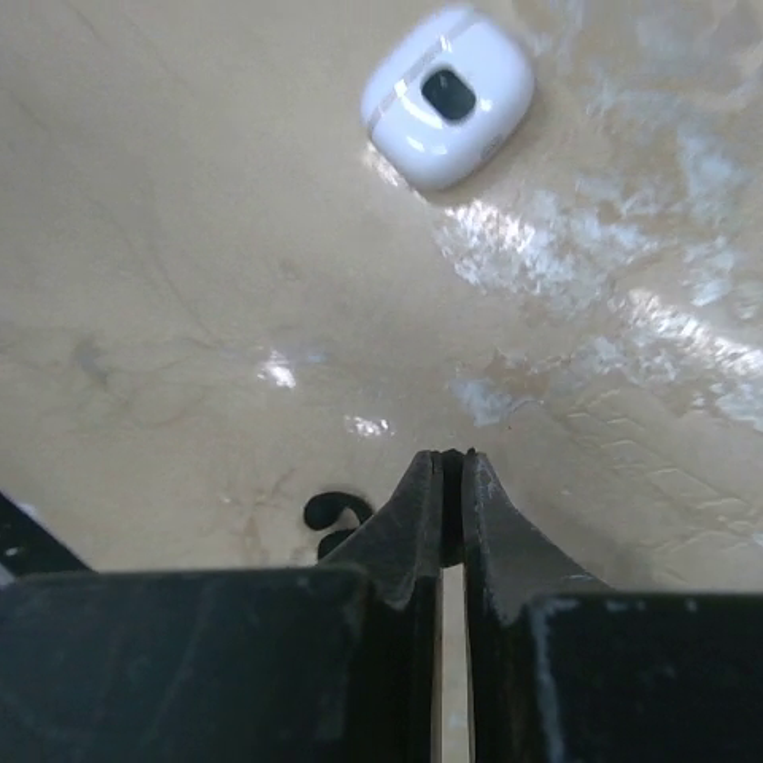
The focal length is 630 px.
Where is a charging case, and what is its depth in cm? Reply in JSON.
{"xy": [450, 94], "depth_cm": 19.0}
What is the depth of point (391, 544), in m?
0.089
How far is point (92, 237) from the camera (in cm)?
24.9
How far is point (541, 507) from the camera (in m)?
0.205
